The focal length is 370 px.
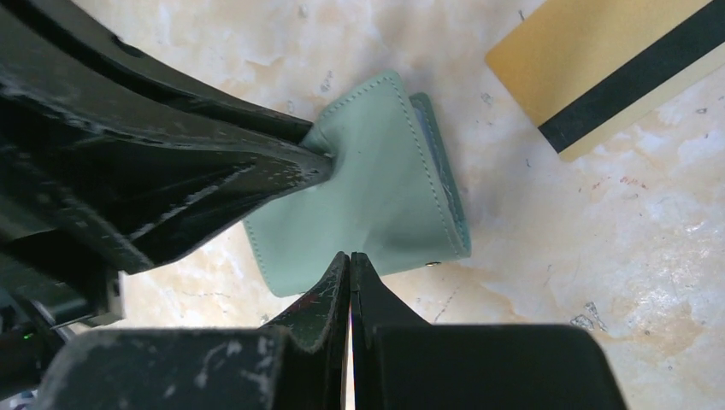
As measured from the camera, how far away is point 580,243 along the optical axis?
0.141 m

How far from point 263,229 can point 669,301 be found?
0.173 metres

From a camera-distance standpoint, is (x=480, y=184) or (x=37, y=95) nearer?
(x=37, y=95)

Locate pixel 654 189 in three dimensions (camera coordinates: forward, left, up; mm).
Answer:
(127, -102, 6)

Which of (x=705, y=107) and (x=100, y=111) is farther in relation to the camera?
(x=705, y=107)

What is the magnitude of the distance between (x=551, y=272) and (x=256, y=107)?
0.439 ft

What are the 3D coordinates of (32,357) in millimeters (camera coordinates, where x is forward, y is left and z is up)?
(359, 325, -148)

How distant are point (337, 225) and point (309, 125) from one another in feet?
0.151

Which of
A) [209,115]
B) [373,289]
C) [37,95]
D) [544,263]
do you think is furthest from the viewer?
[544,263]

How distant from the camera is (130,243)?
0.395ft

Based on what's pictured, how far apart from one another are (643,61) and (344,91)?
0.119 m

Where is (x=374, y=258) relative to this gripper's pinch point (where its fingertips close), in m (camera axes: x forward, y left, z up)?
(0.014, -0.009, -0.002)

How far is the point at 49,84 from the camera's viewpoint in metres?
0.077

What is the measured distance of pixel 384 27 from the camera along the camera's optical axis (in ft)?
0.548

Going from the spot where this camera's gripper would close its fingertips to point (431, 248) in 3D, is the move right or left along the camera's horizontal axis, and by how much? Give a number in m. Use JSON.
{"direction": "right", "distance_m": 0.031}

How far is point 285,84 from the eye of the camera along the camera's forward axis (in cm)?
19.7

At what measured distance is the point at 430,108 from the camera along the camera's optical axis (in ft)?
0.529

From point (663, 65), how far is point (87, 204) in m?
0.183

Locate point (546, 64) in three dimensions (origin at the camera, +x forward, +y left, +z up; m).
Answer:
(0.138, -0.069, 0.054)

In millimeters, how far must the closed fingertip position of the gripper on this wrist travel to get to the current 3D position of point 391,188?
32

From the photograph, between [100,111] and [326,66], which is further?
[326,66]

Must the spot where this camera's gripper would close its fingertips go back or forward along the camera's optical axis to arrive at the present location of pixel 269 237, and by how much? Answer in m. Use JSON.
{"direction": "forward", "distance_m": 0.041}

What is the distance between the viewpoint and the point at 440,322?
7.04 inches

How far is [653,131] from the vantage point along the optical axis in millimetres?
126

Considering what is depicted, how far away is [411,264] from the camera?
153 mm

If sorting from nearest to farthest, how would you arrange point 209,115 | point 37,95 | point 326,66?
1. point 37,95
2. point 209,115
3. point 326,66

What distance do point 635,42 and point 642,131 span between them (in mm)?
30
